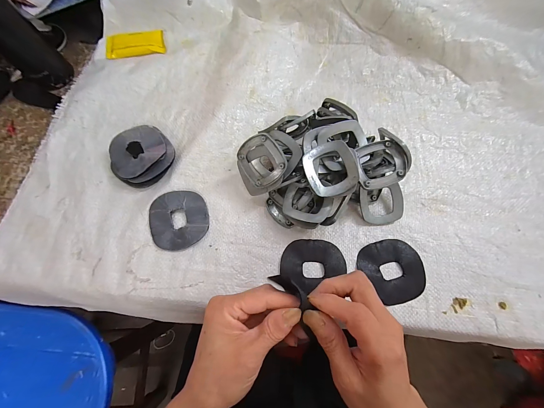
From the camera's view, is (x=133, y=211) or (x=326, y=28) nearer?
(x=133, y=211)

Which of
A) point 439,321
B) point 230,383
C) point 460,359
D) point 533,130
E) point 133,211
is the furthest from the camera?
point 460,359

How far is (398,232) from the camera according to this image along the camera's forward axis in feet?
1.057

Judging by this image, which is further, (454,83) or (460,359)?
(460,359)

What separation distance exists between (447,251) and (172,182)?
0.384 meters

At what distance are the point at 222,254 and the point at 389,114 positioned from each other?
33.7 centimetres

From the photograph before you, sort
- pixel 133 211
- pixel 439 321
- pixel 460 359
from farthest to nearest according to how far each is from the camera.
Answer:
pixel 460 359 > pixel 133 211 > pixel 439 321

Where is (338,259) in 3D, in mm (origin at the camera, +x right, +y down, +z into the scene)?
(85, 71, 306)

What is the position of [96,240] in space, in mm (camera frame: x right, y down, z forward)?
(-233, 48, 317)

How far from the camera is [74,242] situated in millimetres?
315

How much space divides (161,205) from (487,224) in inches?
17.49

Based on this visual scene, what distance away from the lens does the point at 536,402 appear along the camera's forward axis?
840mm

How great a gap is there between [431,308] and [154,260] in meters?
0.350

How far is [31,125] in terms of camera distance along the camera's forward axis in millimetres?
385

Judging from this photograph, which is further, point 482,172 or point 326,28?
point 326,28

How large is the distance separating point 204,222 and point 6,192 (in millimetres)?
296

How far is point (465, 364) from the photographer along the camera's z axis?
902 mm

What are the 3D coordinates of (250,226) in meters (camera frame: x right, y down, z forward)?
(-0.030, 0.031, 0.325)

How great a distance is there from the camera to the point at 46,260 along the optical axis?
1.012 ft

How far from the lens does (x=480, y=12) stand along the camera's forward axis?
0.445 meters

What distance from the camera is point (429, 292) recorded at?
11.67 inches

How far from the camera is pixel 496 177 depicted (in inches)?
13.70

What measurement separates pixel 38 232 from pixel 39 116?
20.8 centimetres
